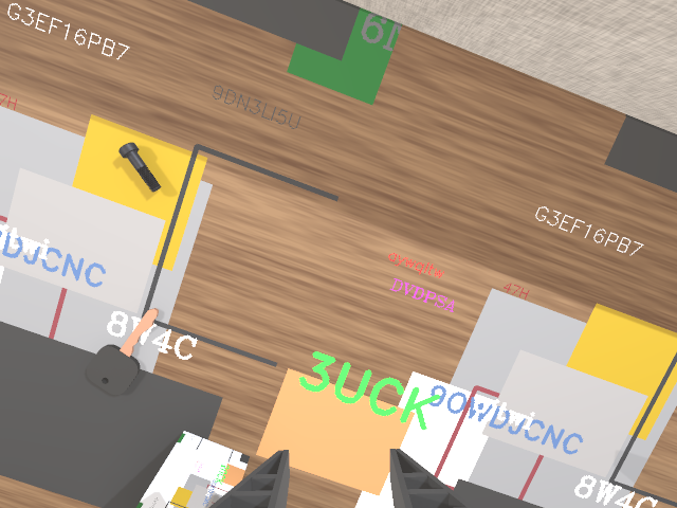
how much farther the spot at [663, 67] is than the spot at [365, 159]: 8.1 in
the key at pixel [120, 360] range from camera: 9.9 in
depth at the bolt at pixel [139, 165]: 9.0 in
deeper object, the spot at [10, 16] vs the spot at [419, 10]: the spot at [419, 10]
